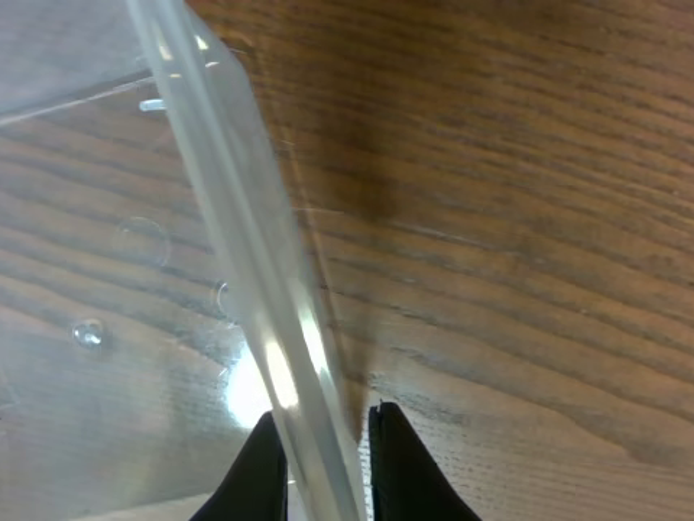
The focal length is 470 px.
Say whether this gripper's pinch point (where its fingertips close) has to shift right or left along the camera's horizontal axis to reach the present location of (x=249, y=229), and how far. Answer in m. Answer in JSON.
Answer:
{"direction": "left", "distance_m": 0.033}

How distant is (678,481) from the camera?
0.606 ft

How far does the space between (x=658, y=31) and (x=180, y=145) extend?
0.521 feet

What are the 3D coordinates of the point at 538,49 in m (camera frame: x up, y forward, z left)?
(0.067, 0.149, -0.061)

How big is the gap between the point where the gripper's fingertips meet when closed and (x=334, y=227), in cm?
8.3

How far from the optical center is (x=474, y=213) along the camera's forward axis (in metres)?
0.16

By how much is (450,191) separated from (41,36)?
14.4 cm

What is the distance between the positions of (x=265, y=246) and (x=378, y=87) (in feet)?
0.22

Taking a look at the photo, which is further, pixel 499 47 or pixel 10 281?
pixel 10 281

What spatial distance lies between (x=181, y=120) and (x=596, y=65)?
13.6 centimetres

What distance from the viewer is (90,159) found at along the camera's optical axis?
6.33 inches

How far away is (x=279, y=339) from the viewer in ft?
0.57

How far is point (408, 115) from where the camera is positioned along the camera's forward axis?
0.506 ft

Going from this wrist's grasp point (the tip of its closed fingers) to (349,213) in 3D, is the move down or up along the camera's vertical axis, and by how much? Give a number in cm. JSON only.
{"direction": "up", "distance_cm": 5.0}

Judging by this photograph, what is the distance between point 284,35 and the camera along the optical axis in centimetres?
15.0

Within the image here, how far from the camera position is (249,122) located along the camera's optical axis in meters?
0.16

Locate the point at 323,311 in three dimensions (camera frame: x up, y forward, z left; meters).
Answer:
(-0.019, 0.172, 0.009)

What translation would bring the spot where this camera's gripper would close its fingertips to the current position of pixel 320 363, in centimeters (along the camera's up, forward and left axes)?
(-0.5, 8.2, 0.9)

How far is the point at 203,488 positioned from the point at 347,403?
7.2cm

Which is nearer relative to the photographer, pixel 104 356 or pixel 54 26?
pixel 54 26

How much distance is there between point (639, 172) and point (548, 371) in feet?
0.25

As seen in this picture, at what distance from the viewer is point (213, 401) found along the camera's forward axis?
181 millimetres

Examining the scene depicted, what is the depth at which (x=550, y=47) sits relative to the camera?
14.8 centimetres

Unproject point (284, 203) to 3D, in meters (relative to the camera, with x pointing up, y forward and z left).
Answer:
(0.020, 0.163, 0.022)
